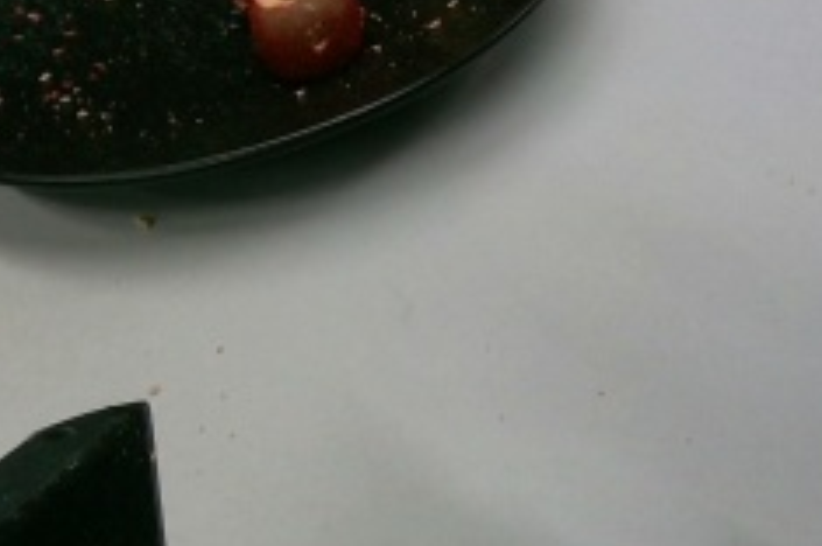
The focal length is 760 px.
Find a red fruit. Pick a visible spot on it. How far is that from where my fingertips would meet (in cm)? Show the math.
Where the fingertips would meet: pixel (520, 397), depth ≈ 11.2 cm
Red fruit: pixel (306, 12), depth ≈ 18.5 cm
Ahead = object depth − fingertip depth = 18.5 − 11.2 = 7.3 cm
Right of the fingertips ≈ -4.6 cm
Down from the fingertips ≈ -8.9 cm
Total distance = √(ahead² + right² + down²) = √(7.3² + (-4.6)² + (-8.9)²) = 12.4 cm
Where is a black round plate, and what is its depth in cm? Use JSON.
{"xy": [61, 68], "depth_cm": 21.3}
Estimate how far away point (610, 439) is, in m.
0.137
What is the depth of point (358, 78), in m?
0.185
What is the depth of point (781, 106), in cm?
18.4
